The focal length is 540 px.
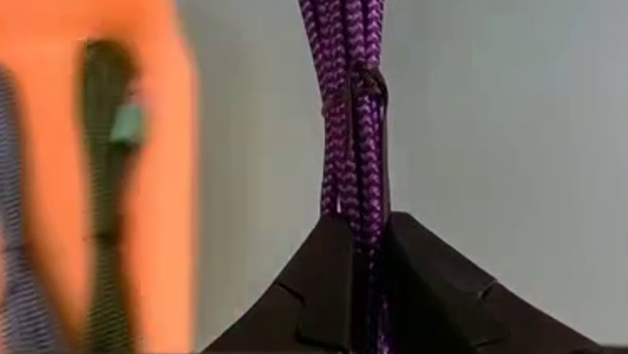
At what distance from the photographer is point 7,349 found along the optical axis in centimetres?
23.9

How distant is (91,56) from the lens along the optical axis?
0.23m

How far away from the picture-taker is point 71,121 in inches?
9.83

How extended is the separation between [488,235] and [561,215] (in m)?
0.03

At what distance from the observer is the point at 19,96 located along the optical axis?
25.1 centimetres

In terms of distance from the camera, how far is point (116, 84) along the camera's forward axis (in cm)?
23.5

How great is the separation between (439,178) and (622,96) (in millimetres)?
90

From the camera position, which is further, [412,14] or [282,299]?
[412,14]

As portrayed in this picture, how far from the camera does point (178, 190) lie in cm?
23.9

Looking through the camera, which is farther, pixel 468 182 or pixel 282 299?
pixel 468 182

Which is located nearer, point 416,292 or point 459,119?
point 416,292

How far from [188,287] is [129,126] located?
0.07m

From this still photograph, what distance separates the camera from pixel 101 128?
9.24 inches

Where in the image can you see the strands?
(367, 88)

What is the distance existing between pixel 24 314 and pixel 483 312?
231mm

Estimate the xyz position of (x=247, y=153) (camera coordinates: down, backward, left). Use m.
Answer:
(-0.011, -0.247, 0.030)

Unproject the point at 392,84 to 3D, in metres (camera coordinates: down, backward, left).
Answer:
(-0.042, -0.245, -0.036)

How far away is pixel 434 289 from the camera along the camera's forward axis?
7.3 centimetres
